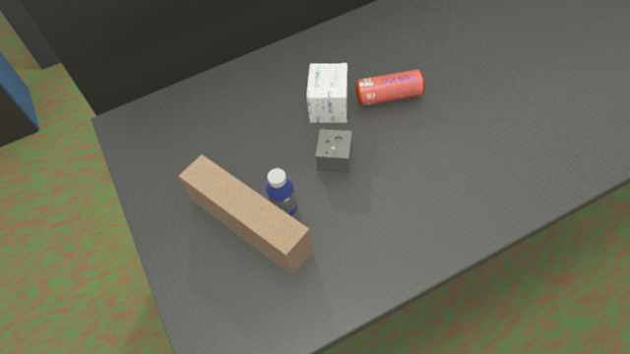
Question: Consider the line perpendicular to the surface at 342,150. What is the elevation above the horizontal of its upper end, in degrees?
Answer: 90 degrees

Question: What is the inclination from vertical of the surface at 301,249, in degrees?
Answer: 0 degrees

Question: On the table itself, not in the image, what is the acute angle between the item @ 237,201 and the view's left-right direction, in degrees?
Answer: 39 degrees

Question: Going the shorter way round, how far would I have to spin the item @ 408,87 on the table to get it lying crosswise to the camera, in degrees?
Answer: 9 degrees

